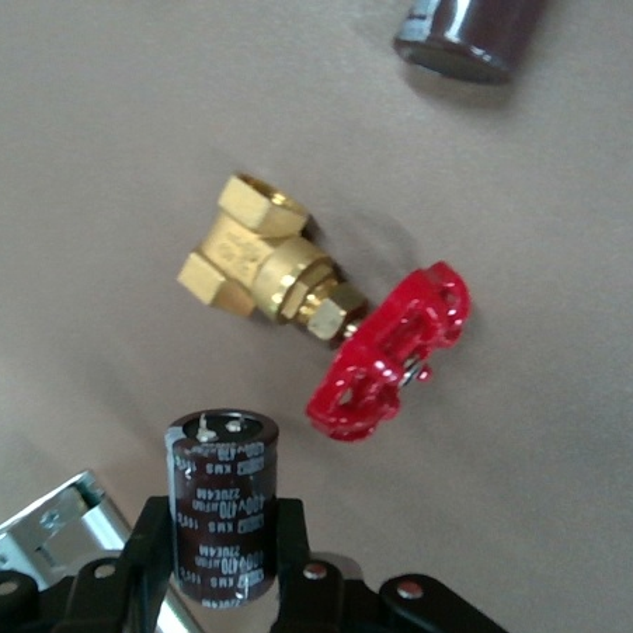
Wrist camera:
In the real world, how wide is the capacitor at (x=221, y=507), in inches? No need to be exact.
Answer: about 1 in
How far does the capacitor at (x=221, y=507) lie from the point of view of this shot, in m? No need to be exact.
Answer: about 0.14 m
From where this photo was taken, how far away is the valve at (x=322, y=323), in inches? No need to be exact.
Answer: about 5 in
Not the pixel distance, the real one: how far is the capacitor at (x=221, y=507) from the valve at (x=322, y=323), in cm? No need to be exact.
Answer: about 5 cm
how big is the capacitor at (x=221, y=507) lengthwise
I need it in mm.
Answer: about 53 mm
